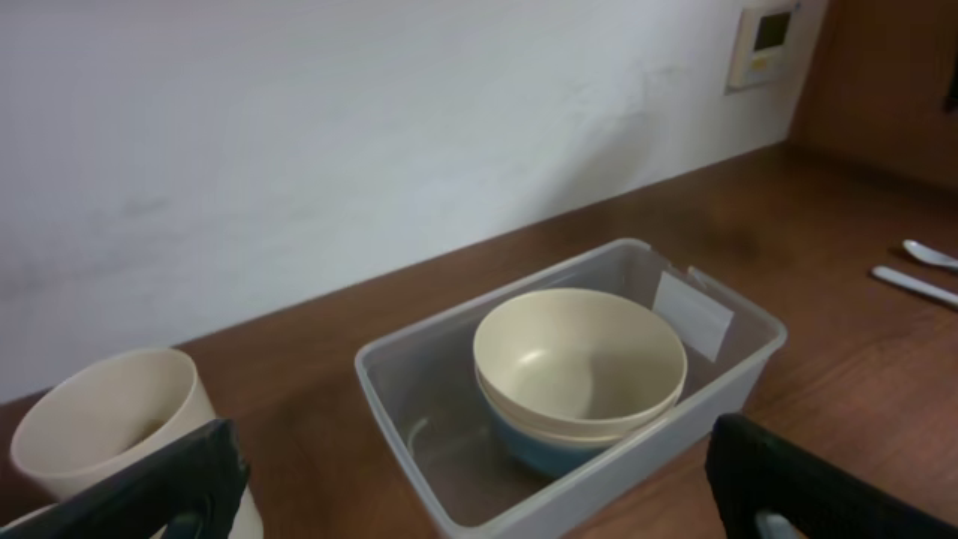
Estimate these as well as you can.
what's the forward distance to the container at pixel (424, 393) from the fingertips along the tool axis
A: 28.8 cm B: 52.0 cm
A
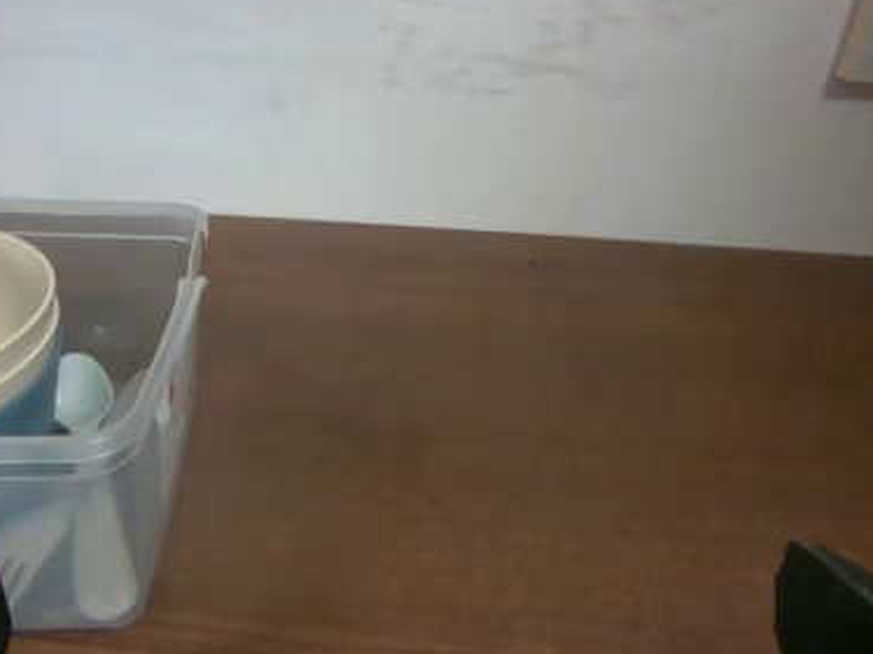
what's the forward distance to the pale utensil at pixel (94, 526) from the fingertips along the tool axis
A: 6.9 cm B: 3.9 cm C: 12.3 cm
C
